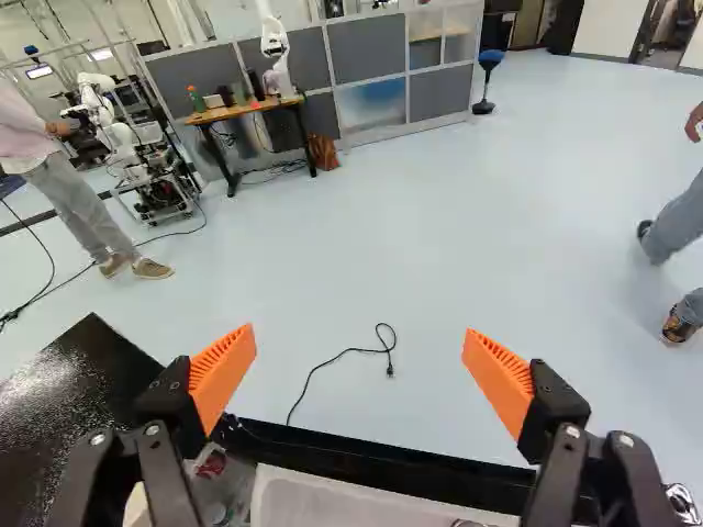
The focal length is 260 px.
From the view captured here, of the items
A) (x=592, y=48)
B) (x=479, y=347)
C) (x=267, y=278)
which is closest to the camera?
(x=479, y=347)

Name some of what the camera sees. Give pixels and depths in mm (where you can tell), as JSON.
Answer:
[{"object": "desk", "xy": [247, 108], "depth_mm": 2408}, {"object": "thin cable", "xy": [349, 349]}]

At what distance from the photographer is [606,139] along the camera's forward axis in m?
2.613

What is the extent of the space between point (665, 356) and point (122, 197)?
483.9 cm

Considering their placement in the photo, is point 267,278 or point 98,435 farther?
point 267,278

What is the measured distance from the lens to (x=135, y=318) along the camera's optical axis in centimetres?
164.1

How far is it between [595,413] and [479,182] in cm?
189.7

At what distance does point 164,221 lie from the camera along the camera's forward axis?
100.82 inches

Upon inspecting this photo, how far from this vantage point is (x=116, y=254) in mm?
2034

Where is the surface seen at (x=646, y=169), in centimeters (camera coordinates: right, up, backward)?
(234.3, 88.7, -212.0)

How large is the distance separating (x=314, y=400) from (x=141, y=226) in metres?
2.608

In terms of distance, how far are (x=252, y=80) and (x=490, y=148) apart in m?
2.514

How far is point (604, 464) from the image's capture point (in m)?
0.098

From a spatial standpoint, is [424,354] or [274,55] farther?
[274,55]

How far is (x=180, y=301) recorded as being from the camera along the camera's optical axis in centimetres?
171.0

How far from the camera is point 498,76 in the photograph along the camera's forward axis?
5.412 metres

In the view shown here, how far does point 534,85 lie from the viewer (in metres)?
4.557

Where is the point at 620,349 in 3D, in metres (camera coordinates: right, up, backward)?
(1.112, -0.318, -1.126)
